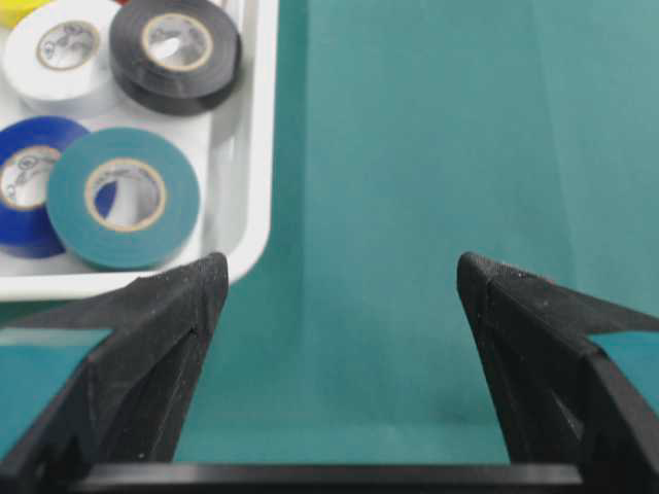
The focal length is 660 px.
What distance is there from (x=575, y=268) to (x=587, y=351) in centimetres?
24.0

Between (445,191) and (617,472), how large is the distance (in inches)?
10.39

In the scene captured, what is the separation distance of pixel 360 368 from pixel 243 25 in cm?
21.4

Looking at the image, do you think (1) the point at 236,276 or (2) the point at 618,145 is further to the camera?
(2) the point at 618,145

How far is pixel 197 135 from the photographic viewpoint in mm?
364

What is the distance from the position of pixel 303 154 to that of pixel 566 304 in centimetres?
25.2

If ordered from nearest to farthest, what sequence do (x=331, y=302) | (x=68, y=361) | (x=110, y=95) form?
(x=68, y=361), (x=331, y=302), (x=110, y=95)

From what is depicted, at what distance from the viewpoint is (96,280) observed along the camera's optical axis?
28.9 centimetres

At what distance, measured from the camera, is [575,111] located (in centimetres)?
35.5

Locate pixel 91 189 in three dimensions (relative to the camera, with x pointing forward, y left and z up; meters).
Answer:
(0.313, 0.109, 0.025)

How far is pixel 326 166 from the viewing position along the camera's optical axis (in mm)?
351

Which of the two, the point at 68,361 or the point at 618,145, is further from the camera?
the point at 618,145

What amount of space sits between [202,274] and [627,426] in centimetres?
9.2

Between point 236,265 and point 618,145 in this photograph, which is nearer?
point 236,265

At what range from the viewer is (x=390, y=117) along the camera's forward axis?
0.361m

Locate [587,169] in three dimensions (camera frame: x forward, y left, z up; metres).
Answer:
(0.340, -0.139, 0.038)

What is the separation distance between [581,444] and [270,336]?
0.228 meters

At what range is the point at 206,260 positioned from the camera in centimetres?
15.3

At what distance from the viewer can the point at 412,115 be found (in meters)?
0.361

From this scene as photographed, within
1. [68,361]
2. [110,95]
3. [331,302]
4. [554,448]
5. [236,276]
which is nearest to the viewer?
[68,361]

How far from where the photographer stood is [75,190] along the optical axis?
12.23 inches

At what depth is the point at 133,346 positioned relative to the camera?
11.1cm

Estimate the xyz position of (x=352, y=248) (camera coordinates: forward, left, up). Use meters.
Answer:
(0.330, -0.016, -0.003)
